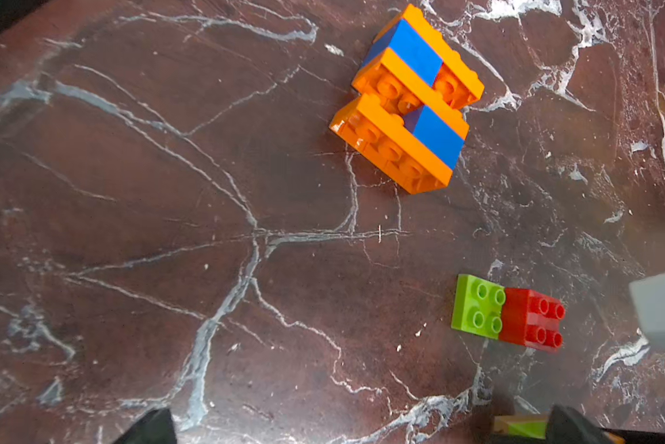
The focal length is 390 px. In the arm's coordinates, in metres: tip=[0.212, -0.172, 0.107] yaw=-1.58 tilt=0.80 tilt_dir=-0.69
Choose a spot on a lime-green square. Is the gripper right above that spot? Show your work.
Lime-green square: pixel (478, 306)
Spot straight below the gripper: (244, 348)
Gap right in the picture ~ 0.140 m
Gap up in the picture ~ 0.009 m
Picture right, in the arm's axes = (cos(yaw), sin(yaw)) = (cos(-1.58), sin(-1.58)) = (-0.009, -1.000)
Picture up, in the arm's axes = (-sin(yaw), cos(yaw)) = (1.000, -0.009)
Move = gap right * picture right + gap up * picture up = 0.140 * (-0.009, -1.000) + 0.009 * (1.000, -0.009) = (0.008, -0.140) m
Goal = tip + move = (0.212, -0.172) + (0.008, -0.140) = (0.220, -0.312) m
Length of the move = sqrt(0.008**2 + (-0.140)**2) = 0.140 m
Lined up (within 0.02 m)? 0.140 >= 0.02, so no
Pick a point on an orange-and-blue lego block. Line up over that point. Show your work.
Orange-and-blue lego block: pixel (406, 101)
Spot straight below the gripper: (244, 348)
Gap right in the picture ~ 0.079 m
Gap up in the picture ~ 0.118 m
Picture right, in the arm's axes = (cos(yaw), sin(yaw)) = (cos(-1.58), sin(-1.58)) = (-0.009, -1.000)
Picture up, in the arm's axes = (-sin(yaw), cos(yaw)) = (1.000, -0.009)
Move = gap right * picture right + gap up * picture up = 0.079 * (-0.009, -1.000) + 0.118 * (1.000, -0.009) = (0.117, -0.080) m
Goal = tip + move = (0.212, -0.172) + (0.117, -0.080) = (0.329, -0.252) m
Length of the move = sqrt(0.117**2 + (-0.080)**2) = 0.142 m
Lined up to begin with (within 0.02 m)? 0.142 >= 0.02, so no
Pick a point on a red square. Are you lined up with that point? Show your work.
Red square: pixel (534, 320)
Spot straight below the gripper: (244, 348)
Gap right in the picture ~ 0.165 m
Gap up in the picture ~ 0.003 m
Picture right, in the arm's axes = (cos(yaw), sin(yaw)) = (cos(-1.58), sin(-1.58)) = (-0.009, -1.000)
Picture up, in the arm's axes = (-sin(yaw), cos(yaw)) = (1.000, -0.009)
Move = gap right * picture right + gap up * picture up = 0.165 * (-0.009, -1.000) + 0.003 * (1.000, -0.009) = (0.002, -0.165) m
Goal = tip + move = (0.212, -0.172) + (0.002, -0.165) = (0.214, -0.337) m
Length of the move = sqrt(0.002**2 + (-0.165)**2) = 0.165 m
Lined up (within 0.02 m)? 0.165 >= 0.02, so no
